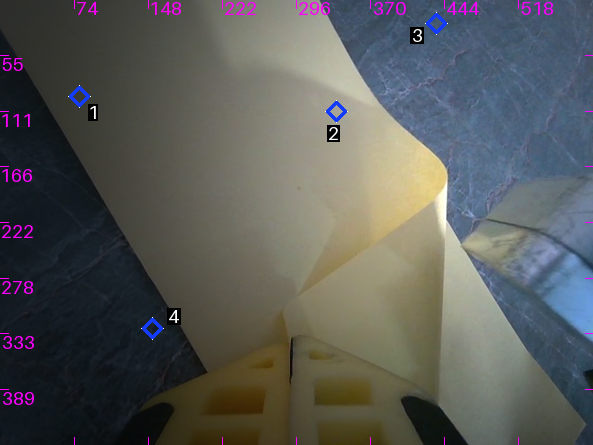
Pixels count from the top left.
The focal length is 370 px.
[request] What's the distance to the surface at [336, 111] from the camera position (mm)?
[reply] around 124 mm
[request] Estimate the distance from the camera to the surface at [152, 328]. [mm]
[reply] around 85 mm
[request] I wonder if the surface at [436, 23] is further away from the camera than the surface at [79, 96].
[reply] yes
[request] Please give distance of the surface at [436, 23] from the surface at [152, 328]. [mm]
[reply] around 172 mm
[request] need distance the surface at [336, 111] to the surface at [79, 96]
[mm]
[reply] around 77 mm
